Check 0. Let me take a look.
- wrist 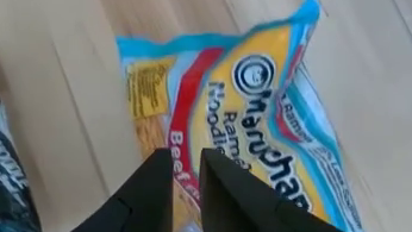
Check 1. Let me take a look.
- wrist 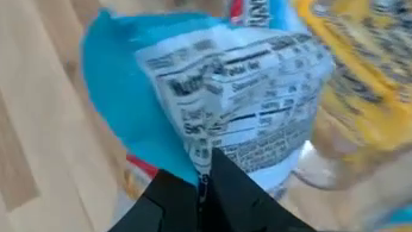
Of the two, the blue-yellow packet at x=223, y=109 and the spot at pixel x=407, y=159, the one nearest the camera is the blue-yellow packet at x=223, y=109.
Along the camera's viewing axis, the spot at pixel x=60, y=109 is 44 cm out.
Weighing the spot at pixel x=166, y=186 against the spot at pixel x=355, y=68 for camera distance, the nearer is the spot at pixel x=166, y=186.
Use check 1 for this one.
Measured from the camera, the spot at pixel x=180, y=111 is 9 cm away.
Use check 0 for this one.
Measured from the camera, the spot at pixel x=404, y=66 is 25 cm away.
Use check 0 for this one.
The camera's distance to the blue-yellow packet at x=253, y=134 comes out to 20 cm.
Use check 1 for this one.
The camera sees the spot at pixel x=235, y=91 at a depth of 9 cm.
